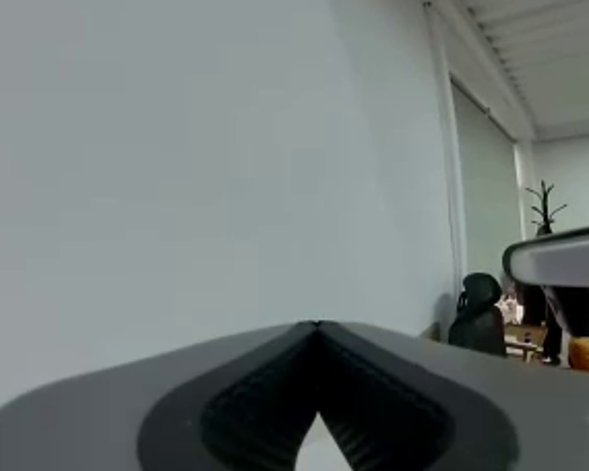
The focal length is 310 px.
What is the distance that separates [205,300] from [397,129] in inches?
36.10

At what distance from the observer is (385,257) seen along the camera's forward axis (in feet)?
3.269

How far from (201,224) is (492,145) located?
3402 mm

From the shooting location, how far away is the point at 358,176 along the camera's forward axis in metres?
0.901

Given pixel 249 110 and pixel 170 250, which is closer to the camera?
pixel 170 250

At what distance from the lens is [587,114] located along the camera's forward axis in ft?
10.825

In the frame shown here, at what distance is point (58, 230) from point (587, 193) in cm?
575.4

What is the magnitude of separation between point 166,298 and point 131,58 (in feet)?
1.350

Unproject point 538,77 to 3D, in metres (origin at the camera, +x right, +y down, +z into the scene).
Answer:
(2.645, -1.623, 2.493)

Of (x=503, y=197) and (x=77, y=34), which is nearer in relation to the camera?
(x=77, y=34)

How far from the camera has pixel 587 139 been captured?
139.45 inches

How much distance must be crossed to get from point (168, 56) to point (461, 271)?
151.8cm

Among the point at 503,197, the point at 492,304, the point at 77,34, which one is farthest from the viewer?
the point at 503,197

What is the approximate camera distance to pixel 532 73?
243.5 cm

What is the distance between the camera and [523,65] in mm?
2305

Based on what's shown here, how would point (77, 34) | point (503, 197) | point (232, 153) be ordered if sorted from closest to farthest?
1. point (77, 34)
2. point (232, 153)
3. point (503, 197)

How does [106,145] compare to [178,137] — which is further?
[178,137]

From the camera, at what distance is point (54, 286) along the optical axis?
0.401 meters

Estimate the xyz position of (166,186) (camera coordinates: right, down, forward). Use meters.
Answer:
(-0.220, -0.078, 0.515)

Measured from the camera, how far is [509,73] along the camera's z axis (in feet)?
8.228

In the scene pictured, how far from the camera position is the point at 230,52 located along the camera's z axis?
585mm

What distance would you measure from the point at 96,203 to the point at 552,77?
4051 millimetres

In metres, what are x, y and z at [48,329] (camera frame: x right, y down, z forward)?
(-0.350, 0.146, 0.394)
